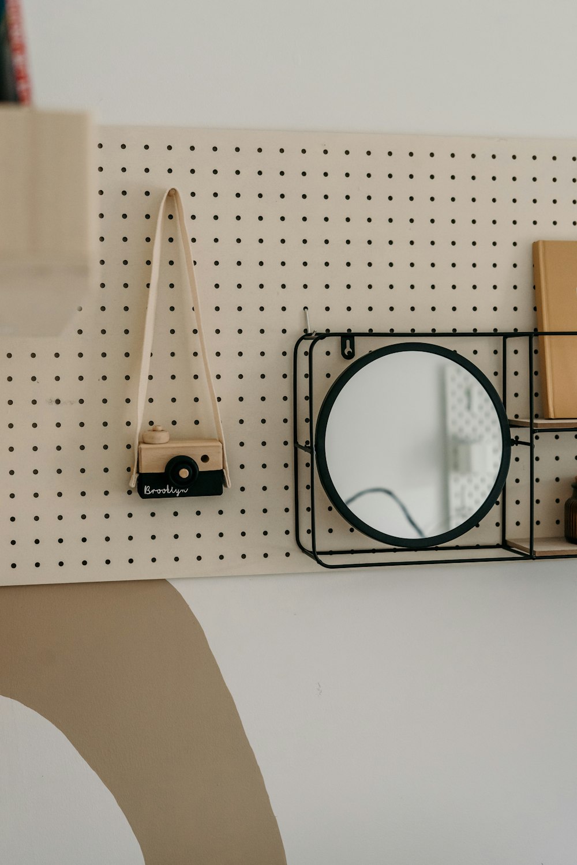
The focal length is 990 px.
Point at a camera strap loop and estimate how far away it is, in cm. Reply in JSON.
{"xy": [150, 328], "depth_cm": 111.1}
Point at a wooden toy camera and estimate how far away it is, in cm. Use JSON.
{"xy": [178, 466], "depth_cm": 107.4}
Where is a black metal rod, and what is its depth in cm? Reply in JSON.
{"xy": [532, 450], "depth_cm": 111.7}
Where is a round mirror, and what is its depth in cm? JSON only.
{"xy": [412, 444], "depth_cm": 112.0}
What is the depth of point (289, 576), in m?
1.165
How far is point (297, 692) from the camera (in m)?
1.169
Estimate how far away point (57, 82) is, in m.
1.111
